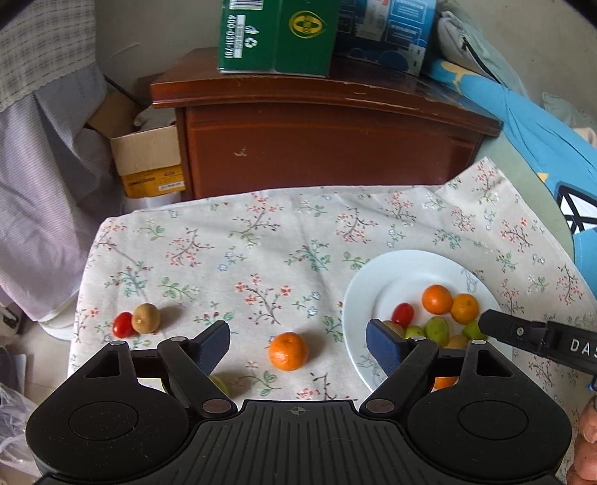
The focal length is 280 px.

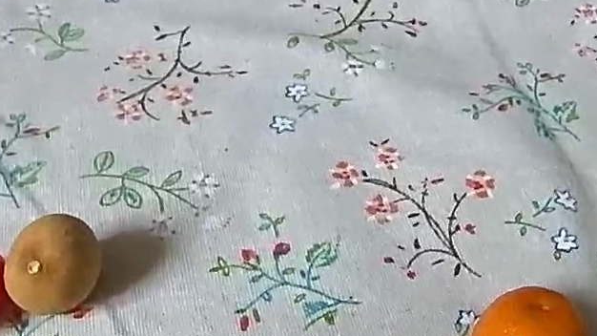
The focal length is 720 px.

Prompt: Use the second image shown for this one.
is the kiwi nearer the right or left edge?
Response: left

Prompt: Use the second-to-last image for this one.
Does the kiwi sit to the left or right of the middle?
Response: left

